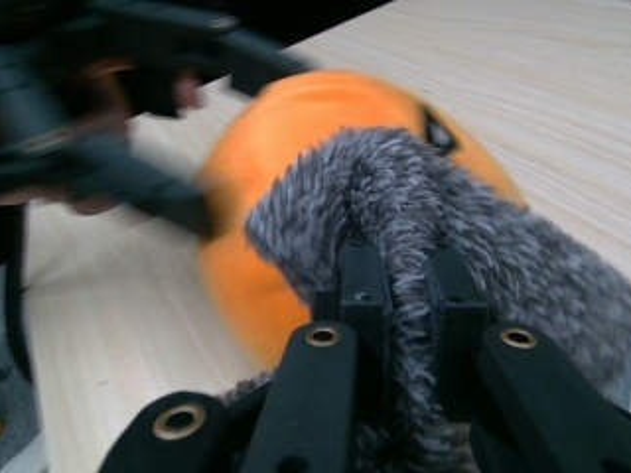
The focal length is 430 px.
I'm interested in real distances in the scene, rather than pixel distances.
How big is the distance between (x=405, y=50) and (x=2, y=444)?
124.3cm

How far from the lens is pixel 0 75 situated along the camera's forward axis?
0.141 meters

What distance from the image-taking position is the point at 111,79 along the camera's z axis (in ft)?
0.621

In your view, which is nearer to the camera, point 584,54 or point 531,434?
point 531,434

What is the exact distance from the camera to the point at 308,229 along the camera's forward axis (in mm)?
104

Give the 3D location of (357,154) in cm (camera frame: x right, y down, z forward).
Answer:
(1.1, -2.1, 11.1)

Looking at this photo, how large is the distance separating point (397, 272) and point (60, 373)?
23.0 cm

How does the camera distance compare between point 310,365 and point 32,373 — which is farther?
point 32,373

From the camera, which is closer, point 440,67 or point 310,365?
point 310,365

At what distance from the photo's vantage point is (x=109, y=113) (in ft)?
0.623

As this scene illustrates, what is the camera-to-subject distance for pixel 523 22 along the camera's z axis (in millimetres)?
434

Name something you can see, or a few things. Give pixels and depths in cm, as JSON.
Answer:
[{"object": "pumpkin", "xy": [271, 146], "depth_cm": 12.9}, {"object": "fur", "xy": [448, 205], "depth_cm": 10.3}]

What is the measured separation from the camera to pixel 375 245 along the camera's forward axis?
0.095 metres

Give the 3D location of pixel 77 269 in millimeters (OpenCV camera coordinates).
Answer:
(-162, 22, 309)

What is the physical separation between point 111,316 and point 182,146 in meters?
0.189

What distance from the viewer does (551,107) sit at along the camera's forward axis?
313 mm

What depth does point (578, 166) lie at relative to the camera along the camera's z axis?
26.0cm

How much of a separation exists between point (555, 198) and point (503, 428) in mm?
226
